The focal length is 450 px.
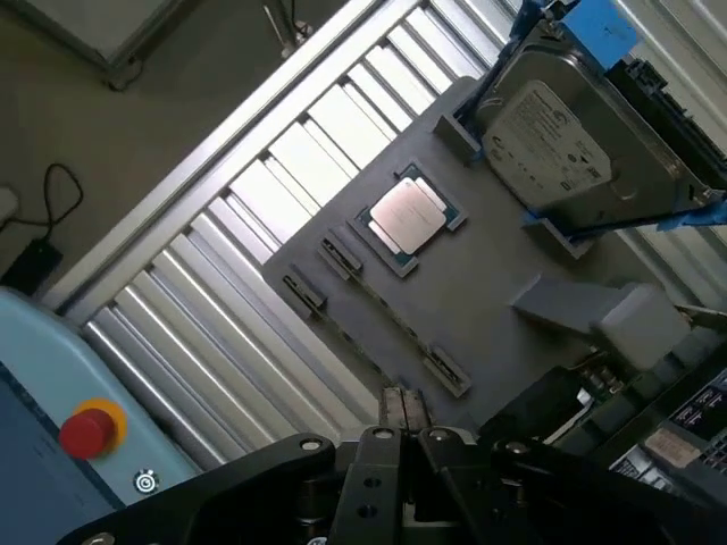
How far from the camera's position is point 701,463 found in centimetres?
26.5

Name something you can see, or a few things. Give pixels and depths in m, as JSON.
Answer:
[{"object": "square silver processor chip", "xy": [408, 216], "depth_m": 0.307}, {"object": "silver hard drive", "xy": [545, 136], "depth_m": 0.226}, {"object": "ribbed aluminium desk", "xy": [284, 172], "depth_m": 0.333}, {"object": "flat grey holder plate", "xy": [477, 307], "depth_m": 0.322}]

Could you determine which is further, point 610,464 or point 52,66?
point 52,66

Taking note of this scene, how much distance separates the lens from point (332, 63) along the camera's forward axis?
1.073ft

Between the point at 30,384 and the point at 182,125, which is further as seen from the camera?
the point at 182,125

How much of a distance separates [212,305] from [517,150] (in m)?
0.24

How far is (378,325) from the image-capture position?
1.065 feet

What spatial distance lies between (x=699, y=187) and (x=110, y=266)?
1.194 feet

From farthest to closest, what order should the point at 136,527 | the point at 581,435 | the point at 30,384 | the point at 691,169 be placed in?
the point at 581,435
the point at 30,384
the point at 691,169
the point at 136,527

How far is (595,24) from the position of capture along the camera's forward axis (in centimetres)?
16.3

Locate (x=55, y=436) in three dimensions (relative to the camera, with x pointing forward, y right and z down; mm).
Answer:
(302, -210, 109)

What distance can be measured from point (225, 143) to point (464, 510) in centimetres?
31.1

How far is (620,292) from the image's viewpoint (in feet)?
0.64

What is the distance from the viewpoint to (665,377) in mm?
329

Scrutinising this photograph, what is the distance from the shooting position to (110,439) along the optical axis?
289 mm

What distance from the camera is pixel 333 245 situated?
30.3 centimetres

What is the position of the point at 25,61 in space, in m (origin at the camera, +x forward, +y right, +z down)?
(1.191, -0.907, -0.582)

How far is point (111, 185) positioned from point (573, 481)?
1.35 metres
